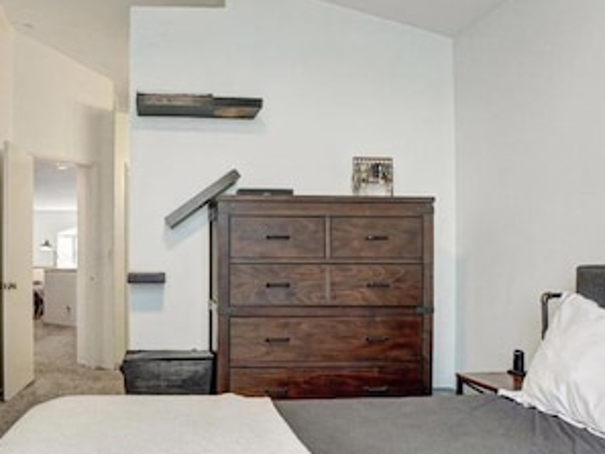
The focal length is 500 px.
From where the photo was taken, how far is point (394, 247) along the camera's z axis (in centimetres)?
278

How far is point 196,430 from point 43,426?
1.42ft

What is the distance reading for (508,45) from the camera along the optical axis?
9.98 ft

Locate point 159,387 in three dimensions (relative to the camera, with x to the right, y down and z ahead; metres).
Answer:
(-0.75, 0.84, 2.46)

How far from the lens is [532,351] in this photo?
286cm

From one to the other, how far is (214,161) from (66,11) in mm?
1834

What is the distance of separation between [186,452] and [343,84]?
8.77ft

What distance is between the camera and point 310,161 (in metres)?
3.28

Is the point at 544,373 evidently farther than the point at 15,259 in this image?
No

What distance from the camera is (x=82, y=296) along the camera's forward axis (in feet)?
15.8

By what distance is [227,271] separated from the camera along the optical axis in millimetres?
2496

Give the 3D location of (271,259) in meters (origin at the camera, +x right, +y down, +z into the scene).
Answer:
(-0.18, 0.17, 2.56)

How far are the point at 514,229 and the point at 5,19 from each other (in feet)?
13.2

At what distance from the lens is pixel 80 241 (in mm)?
4794

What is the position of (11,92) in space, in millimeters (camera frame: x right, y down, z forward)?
(-2543, -1189, 3923)

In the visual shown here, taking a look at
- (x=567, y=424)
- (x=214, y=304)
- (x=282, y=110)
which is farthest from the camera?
(x=282, y=110)

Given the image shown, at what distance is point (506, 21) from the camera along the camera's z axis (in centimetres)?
306

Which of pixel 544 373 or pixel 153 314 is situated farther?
pixel 153 314

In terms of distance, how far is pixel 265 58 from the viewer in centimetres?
321

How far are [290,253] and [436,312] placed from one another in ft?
4.18

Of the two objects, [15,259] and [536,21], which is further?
[15,259]

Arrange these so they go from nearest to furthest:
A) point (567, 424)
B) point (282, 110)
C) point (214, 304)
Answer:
point (567, 424)
point (214, 304)
point (282, 110)

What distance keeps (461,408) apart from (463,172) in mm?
1938
